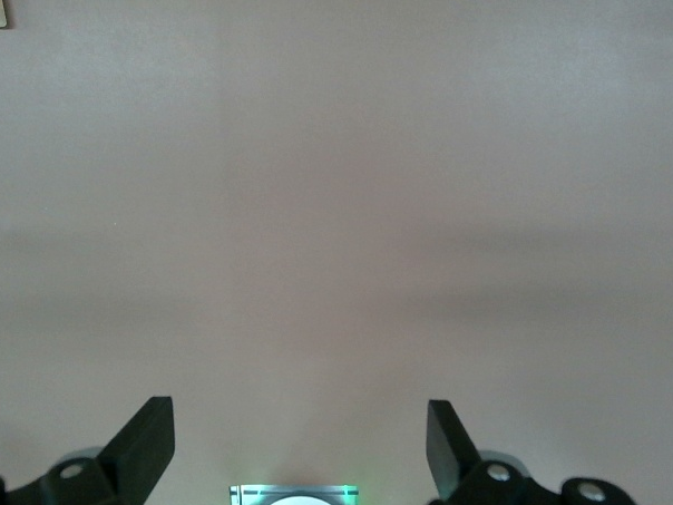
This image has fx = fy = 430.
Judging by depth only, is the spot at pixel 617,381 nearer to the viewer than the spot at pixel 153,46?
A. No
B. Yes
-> A
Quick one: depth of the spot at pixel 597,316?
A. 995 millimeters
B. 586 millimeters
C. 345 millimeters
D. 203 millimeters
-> B
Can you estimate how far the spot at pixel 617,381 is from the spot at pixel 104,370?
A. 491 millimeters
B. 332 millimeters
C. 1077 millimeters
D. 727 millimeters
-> D
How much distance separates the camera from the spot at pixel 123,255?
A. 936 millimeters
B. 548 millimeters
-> B
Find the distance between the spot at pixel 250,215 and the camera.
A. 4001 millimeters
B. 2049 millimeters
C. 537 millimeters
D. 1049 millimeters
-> C
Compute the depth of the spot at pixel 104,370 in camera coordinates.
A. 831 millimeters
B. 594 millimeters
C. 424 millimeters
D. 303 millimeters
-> B
